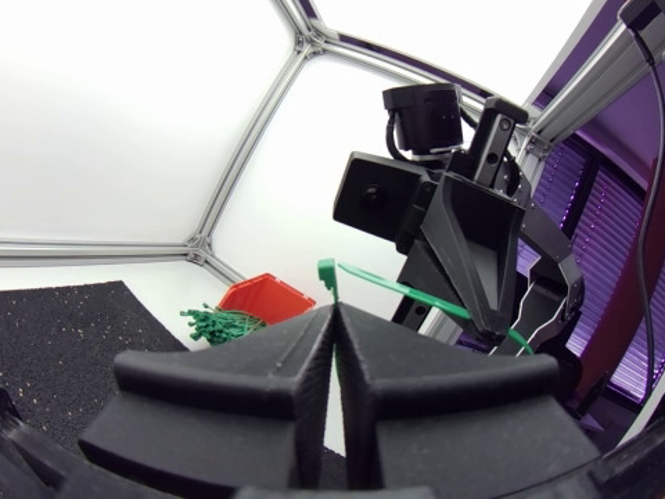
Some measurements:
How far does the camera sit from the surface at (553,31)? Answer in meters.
0.336 meters.
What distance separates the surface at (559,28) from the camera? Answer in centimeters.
32.1 centimeters.
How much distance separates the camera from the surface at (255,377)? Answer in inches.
1.6 inches.
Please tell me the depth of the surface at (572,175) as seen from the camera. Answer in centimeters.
203.8 centimeters.
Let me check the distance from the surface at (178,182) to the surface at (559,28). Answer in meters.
0.904 meters.
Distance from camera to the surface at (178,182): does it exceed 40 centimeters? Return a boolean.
True
